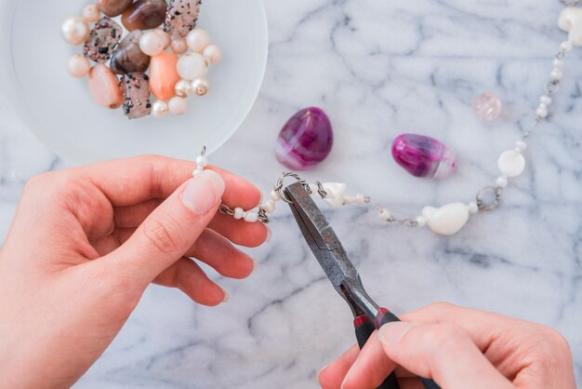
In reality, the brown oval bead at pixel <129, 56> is 1.7 centimetres wide.
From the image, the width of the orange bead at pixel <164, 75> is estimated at 1.4 centimetres.
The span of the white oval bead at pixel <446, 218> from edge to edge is 1.3 centimetres.
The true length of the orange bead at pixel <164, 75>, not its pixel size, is 2.3 centimetres.
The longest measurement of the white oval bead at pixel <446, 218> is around 1.9 centimetres.
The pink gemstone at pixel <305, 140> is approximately 2.4 centimetres in width.
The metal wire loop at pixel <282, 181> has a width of 1.3 centimetres.
